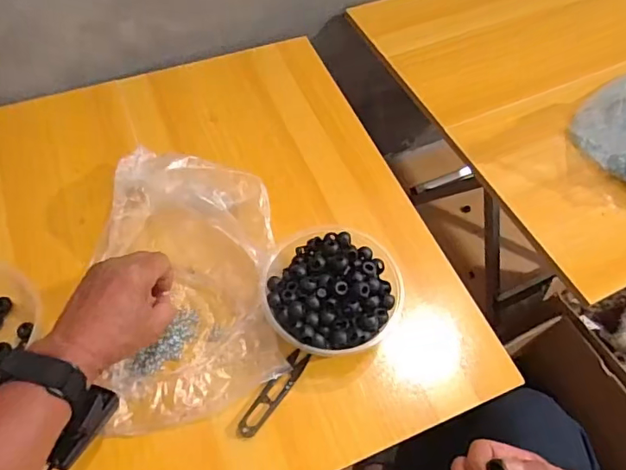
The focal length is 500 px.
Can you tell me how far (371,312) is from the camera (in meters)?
0.505

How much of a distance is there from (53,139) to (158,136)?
5.36 inches

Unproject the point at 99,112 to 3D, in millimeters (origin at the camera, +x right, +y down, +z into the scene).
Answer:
(-294, -168, 691)

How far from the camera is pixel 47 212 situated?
60.9 cm

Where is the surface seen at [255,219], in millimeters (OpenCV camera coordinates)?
(-70, -18, 605)

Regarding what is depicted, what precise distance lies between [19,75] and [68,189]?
229mm

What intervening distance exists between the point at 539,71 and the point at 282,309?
684 mm

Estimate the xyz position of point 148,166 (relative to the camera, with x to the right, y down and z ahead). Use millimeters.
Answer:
(-195, -81, 595)

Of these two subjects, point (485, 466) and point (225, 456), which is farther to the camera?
point (225, 456)

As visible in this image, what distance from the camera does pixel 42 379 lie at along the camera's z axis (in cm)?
38.4

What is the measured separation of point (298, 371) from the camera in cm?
51.7

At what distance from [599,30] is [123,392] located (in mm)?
918

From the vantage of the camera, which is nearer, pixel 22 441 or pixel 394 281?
pixel 22 441

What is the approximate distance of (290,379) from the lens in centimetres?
51.3

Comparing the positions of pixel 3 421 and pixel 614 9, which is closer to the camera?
pixel 3 421

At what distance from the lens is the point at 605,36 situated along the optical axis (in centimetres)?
85.6

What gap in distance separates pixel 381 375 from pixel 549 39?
26.98 inches

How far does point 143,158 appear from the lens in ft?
1.972

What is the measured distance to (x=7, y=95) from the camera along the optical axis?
0.741 m

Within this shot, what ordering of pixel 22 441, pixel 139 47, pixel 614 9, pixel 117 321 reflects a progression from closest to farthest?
pixel 22 441 → pixel 117 321 → pixel 139 47 → pixel 614 9

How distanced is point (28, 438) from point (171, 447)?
151mm

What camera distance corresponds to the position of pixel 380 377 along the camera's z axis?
0.523 m

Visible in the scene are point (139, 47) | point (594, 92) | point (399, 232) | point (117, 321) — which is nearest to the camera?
point (117, 321)
